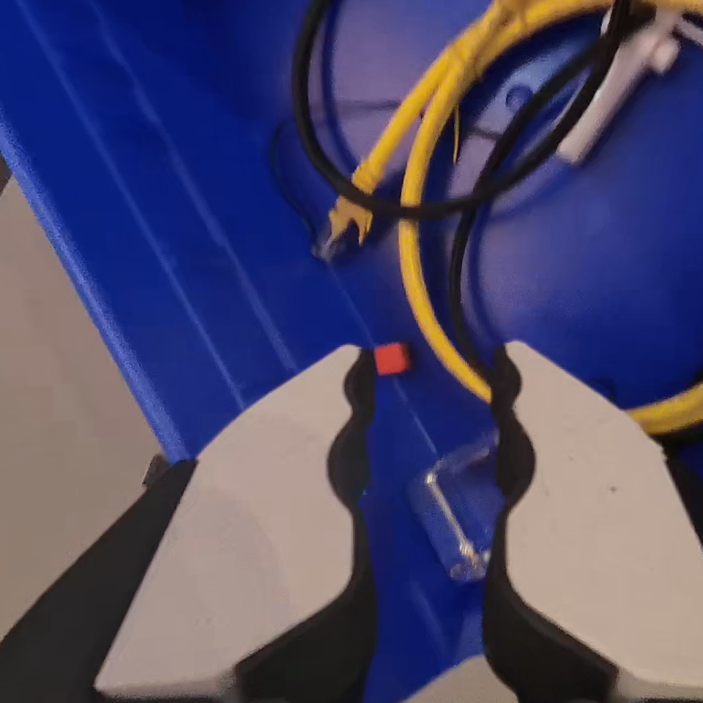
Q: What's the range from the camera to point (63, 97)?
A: Its depth is about 18.6cm.
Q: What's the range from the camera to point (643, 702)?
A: Its depth is about 5.4cm.
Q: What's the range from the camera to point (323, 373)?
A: Its depth is about 11.5cm.
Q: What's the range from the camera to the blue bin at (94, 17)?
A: Its depth is about 21.4cm.
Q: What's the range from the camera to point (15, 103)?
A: Its depth is about 17.2cm.
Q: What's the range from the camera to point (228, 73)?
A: Its depth is about 25.2cm.
